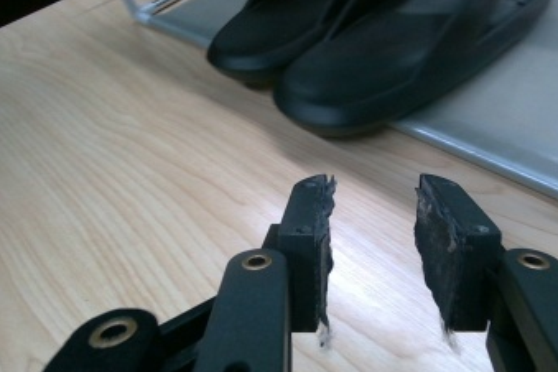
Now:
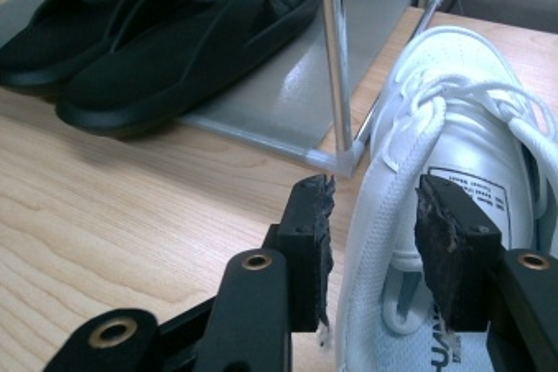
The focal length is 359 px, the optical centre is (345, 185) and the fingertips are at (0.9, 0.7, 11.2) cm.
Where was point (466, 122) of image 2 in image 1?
out of view
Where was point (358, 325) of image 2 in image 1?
out of view
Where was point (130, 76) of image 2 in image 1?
[350, 69]
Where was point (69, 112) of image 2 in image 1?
[290, 103]
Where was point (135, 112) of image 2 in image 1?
[356, 111]
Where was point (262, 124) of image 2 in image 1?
[496, 141]
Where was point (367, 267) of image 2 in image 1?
out of view
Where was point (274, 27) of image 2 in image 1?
[504, 26]
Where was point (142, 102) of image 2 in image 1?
[366, 100]
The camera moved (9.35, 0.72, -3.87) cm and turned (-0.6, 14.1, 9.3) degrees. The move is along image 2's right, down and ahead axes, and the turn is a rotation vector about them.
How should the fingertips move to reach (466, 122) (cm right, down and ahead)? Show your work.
In image 1: out of view, so can't triangulate
Depth: about 18.1 cm
Right of the camera = (x - centre x) * depth / focal length = (466 - 345) * 18.1 / 359 = 6.1 cm
Down from the camera = (y - centre y) * depth / focal length = (122 - 185) * 18.1 / 359 = -3.2 cm
Offset = (right, down, depth) - fingertips = (6.1, -3.2, 18.1) - (0.9, 0.7, 11.2) = (5.2, -3.9, 6.9) cm
Between the fingers? no
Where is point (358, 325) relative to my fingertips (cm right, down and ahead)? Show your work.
In image 1: out of view, so can't triangulate
Depth: about 10.6 cm
Right of the camera = (x - centre x) * depth / focal length = (358 - 345) * 10.6 / 359 = 0.4 cm
Down from the camera = (y - centre y) * depth / focal length = (325 - 185) * 10.6 / 359 = 4.1 cm
Offset = (right, down, depth) - fingertips = (0.4, 4.1, 10.6) - (0.9, 0.7, 11.2) = (-0.5, 3.4, -0.6) cm
Between the fingers? no
